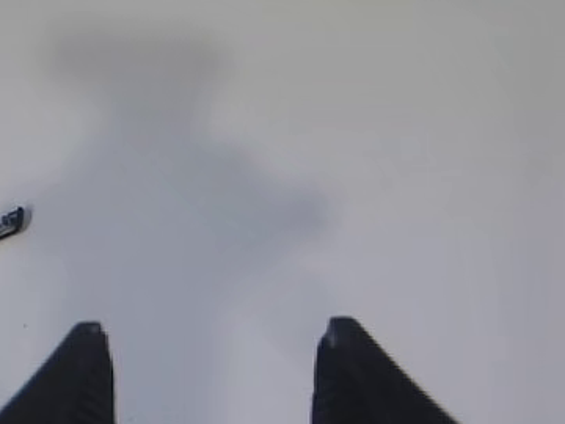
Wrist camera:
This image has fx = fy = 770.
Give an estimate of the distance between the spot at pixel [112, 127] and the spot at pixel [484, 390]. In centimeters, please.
24.7

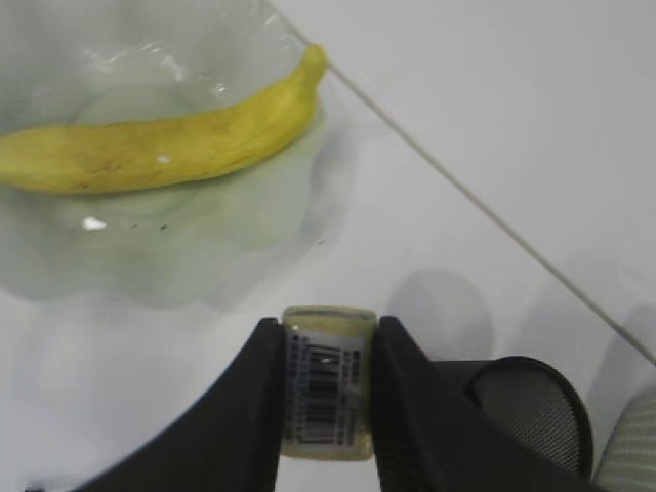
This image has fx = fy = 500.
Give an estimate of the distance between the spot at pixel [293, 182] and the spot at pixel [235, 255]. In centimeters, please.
6.7

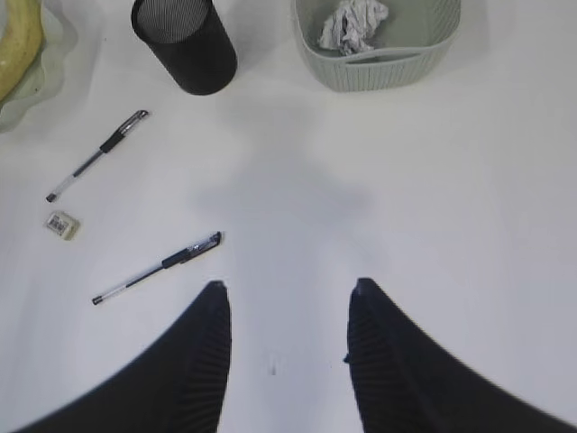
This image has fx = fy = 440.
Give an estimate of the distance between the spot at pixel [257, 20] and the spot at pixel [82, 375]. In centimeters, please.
44.0

